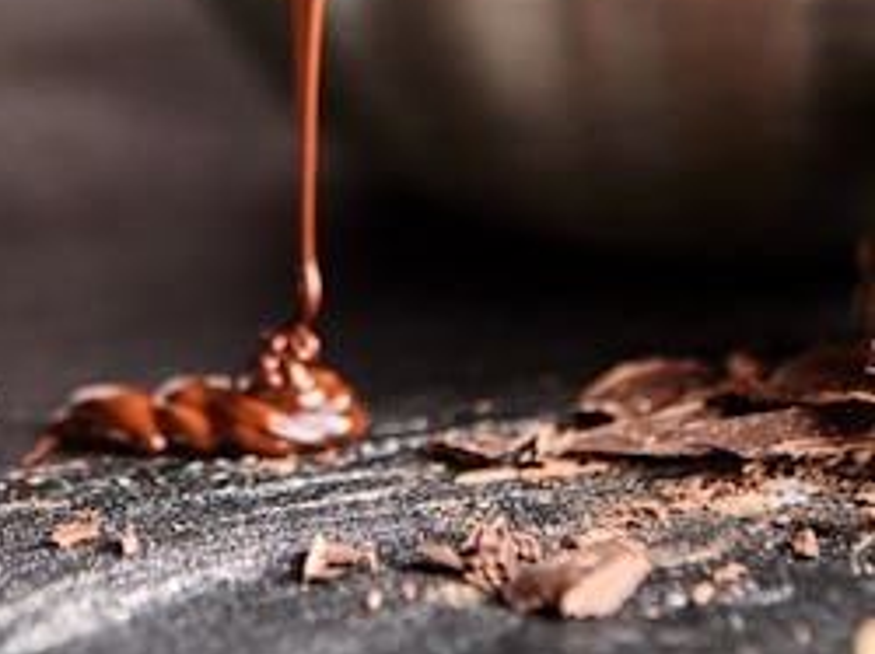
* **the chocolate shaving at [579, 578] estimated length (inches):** 0.7
